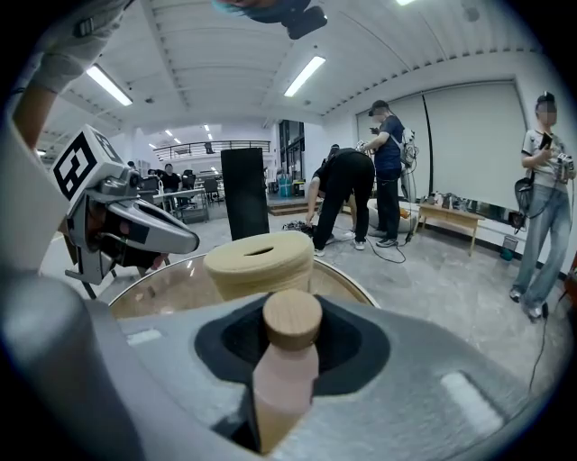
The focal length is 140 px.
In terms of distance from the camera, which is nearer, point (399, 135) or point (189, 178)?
point (399, 135)

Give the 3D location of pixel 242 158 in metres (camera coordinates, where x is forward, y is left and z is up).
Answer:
(1.196, 0.484, 0.644)

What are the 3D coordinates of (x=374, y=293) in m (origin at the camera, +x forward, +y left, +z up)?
(0.799, -0.570, -0.482)

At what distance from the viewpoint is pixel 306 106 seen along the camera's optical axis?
3113mm

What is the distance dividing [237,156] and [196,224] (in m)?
2.388

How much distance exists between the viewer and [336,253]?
4.473ft

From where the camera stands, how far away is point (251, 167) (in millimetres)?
1232

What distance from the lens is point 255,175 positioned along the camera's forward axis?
1.262m

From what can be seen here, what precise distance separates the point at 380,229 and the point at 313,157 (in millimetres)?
3986

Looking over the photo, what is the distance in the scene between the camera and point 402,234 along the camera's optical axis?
5.644 feet

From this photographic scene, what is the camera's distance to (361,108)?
2.521 m

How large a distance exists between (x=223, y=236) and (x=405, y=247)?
2.531 meters

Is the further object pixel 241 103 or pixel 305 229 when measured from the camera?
pixel 241 103

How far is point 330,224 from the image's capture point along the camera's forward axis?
1.241 metres

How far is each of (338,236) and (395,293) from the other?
3.603ft

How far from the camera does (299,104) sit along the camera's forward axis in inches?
118.73

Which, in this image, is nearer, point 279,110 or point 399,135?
point 399,135
